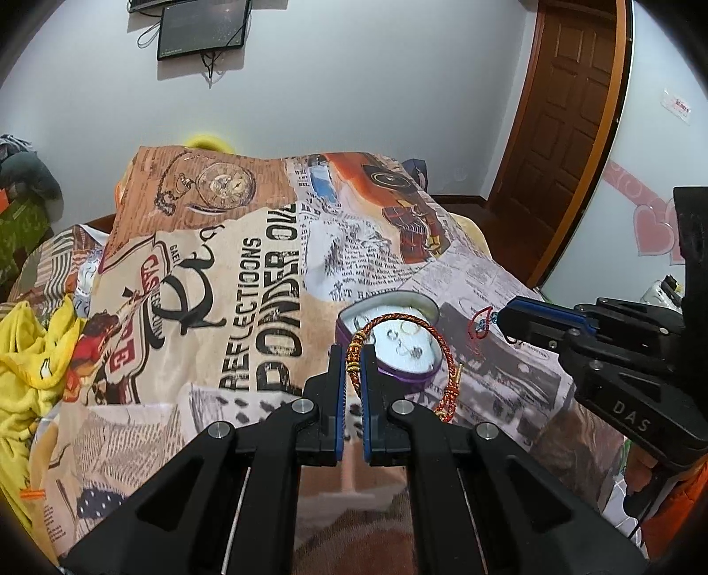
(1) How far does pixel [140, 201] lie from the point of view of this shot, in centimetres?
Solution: 39.8 centimeters
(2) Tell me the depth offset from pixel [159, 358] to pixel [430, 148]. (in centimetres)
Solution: 141.0 centimeters
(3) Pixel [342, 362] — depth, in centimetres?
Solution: 10.6 centimeters
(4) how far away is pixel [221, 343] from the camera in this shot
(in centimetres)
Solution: 21.0 centimeters
